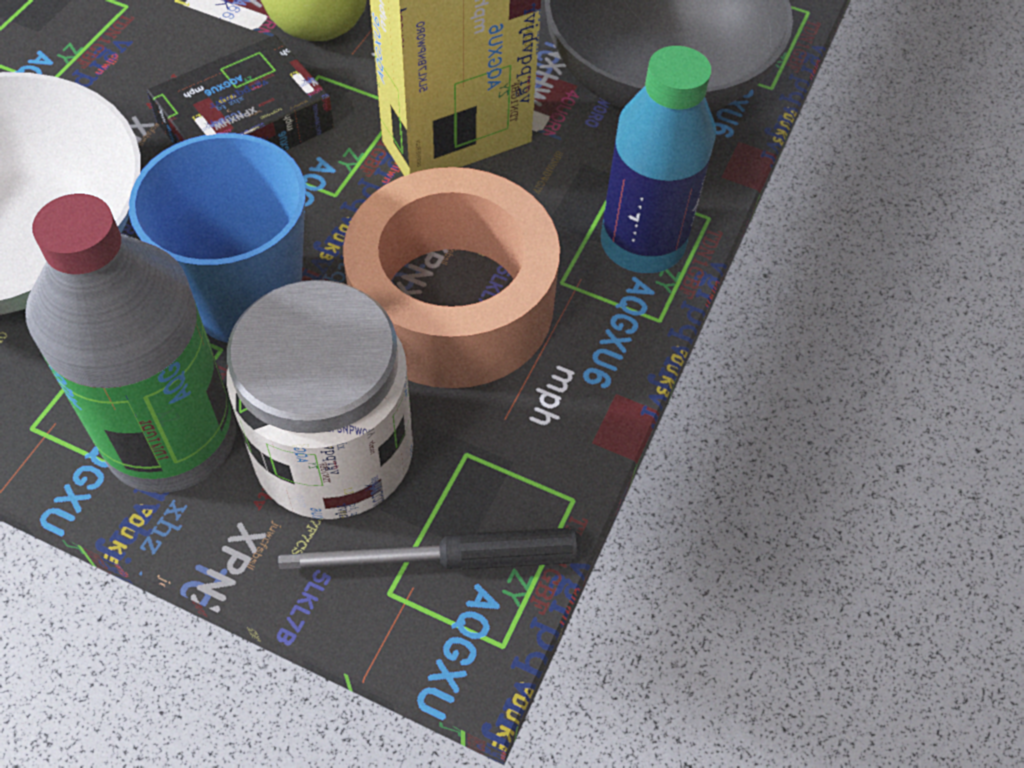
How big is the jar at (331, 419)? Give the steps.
Physical size: about 11.4 cm
Edges: (286, 285), (363, 510)
Apparent size = sqrt((363 - 286)^2 + (510 - 285)^2) = 238 px
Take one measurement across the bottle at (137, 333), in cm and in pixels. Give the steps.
Physical size: about 6.5 cm
Edges: (58, 379), (194, 301)
Apparent size = sqrt((194 - 58)^2 + (379 - 301)^2) = 157 px
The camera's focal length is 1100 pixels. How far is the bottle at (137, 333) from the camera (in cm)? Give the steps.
Depth = focal length * physical size / apparent size = 1100 * 6.5 / 157 = 45.5 cm
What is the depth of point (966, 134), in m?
1.73
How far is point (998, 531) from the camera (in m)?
1.36
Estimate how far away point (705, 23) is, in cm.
72.4
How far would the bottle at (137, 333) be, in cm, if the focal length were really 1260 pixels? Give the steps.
Depth = focal length * physical size / apparent size = 1260 * 6.5 / 157 = 52.2 cm
